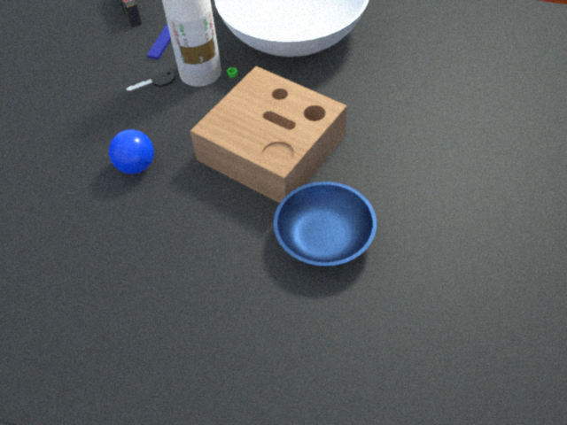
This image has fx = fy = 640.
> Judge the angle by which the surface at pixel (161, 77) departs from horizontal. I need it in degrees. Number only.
0
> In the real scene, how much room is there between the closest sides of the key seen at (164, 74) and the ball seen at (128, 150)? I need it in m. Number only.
0.083
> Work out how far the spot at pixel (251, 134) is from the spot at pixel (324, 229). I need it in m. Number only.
0.107
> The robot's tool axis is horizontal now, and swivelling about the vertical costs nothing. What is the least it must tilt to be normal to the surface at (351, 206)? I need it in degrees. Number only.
45
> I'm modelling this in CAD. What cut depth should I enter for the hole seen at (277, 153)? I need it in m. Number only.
0.003
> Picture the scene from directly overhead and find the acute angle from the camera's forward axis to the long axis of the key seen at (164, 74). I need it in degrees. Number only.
76
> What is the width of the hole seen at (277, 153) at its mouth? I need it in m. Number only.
0.028
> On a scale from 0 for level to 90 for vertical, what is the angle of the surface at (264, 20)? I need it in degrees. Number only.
6
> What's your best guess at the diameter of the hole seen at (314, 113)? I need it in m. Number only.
0.020
